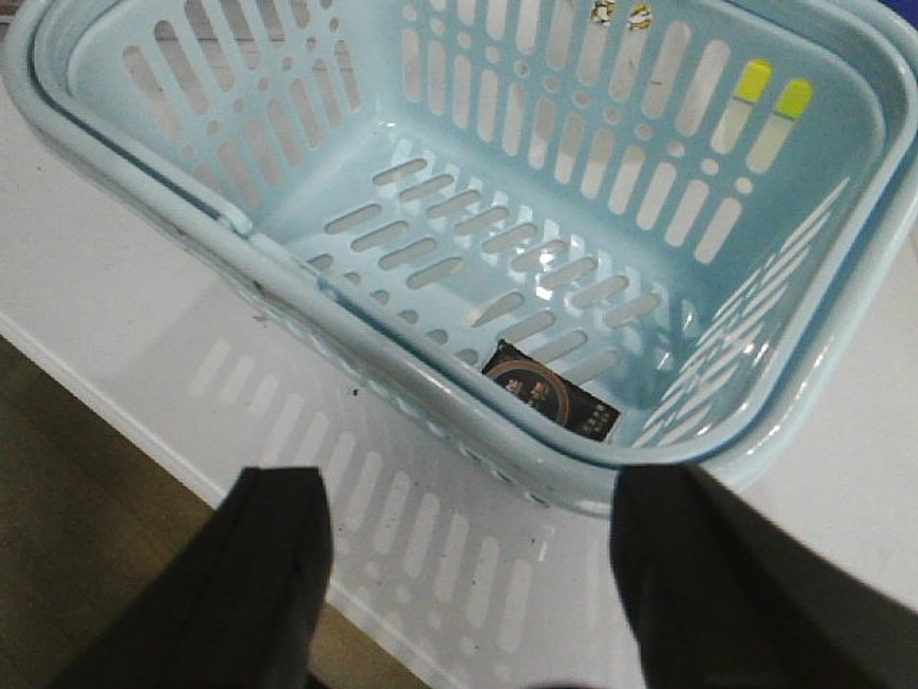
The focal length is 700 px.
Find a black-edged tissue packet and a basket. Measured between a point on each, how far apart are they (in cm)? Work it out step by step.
Black-edged tissue packet: pixel (555, 398), depth ≈ 36.5 cm
Basket: pixel (657, 197), depth ≈ 39.4 cm
Offset in the image plane ≈ 12.5 cm
Depth offset = 39.4 − 36.5 = 2.9 cm
Straight-line distance = √(offset in the image plane² + depth offset²) = √(12.5² + 2.9²) = 12.8 cm
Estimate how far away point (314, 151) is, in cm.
44.7
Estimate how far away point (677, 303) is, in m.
0.422
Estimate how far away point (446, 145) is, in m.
0.470
